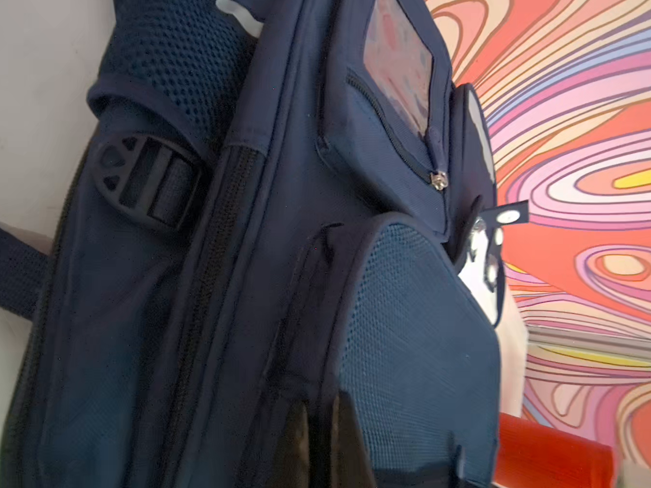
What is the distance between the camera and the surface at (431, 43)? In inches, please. I'd say 9.6 in.
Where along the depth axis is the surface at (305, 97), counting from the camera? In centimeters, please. 13.1 cm.
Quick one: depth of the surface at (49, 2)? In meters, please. Depth: 0.136 m.
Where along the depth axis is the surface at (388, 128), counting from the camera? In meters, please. Estimated at 0.172 m.
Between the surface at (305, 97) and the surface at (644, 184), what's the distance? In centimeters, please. Estimated: 57.8 cm.
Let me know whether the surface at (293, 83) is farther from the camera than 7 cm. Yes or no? Yes
